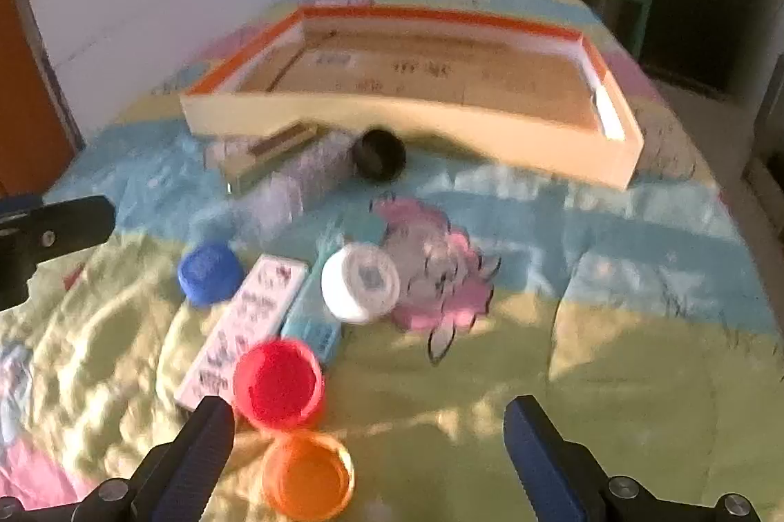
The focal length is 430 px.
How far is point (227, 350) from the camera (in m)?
0.155
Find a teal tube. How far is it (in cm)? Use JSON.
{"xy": [318, 319], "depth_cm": 16.2}
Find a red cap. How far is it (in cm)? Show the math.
Pixel: (278, 383)
Opposite edges: (278, 337), (278, 431)
Size in the image = 431 - 337 = 94 px
Physical size ≈ 3.2 cm
Depth = focal length × physical size / size in the image = 430 × 3.2 / 94 = 14.6 cm
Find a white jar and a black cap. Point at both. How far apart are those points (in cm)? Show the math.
White jar: at (360, 281), depth ≈ 16.1 cm
Black cap: at (377, 151), depth ≈ 22.0 cm
Difference in the image plane ≈ 7.1 cm
Depth difference = 22.0 - 16.1 = 5.9 cm
Distance = √(difference in the image plane² + depth difference²) = √(7.1² + 5.9²) = 9.2 cm
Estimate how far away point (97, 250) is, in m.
0.209
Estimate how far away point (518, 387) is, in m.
0.150
